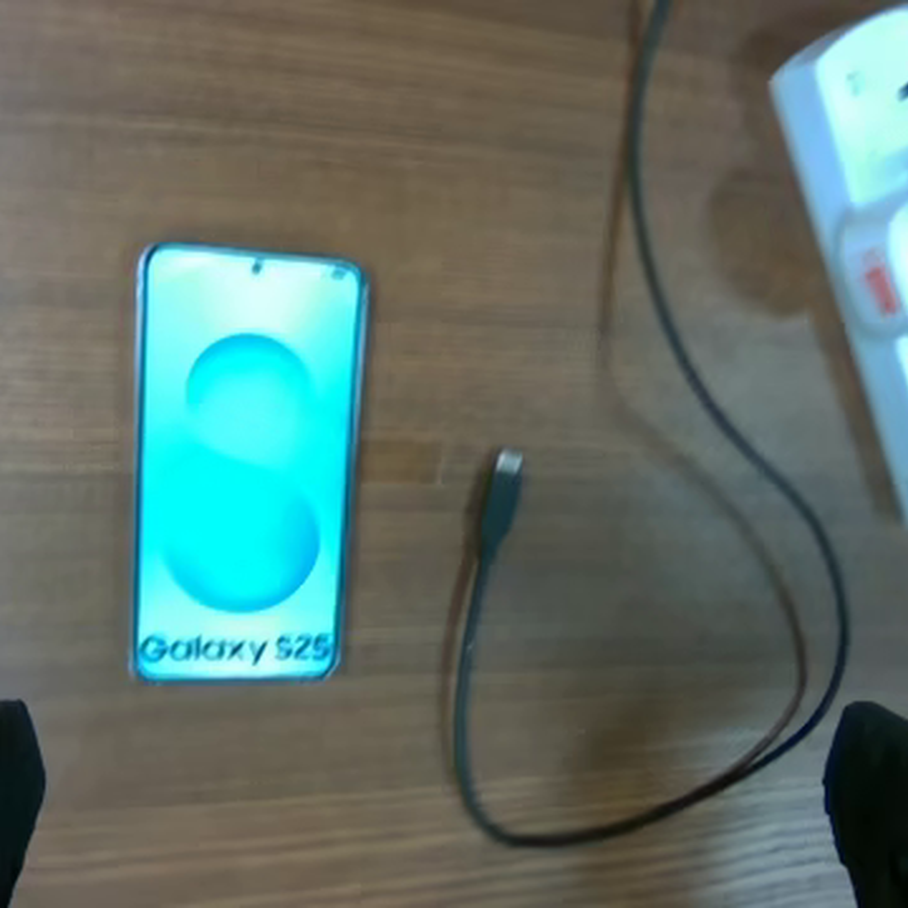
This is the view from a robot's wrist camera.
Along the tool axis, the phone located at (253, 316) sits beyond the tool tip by 7 in.
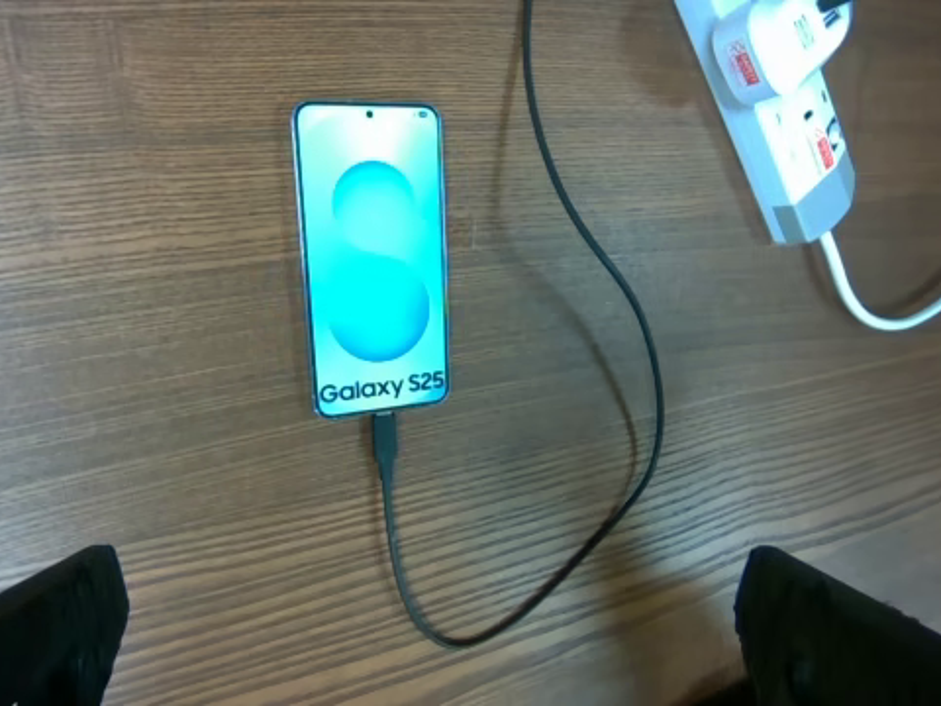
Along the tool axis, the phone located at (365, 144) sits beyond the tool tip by 9 in.
